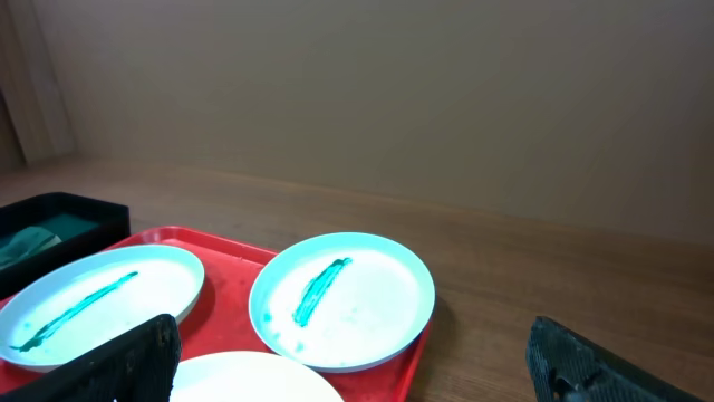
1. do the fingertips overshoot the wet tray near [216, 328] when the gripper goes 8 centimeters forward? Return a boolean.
false
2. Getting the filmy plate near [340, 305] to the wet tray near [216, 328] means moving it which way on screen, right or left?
left
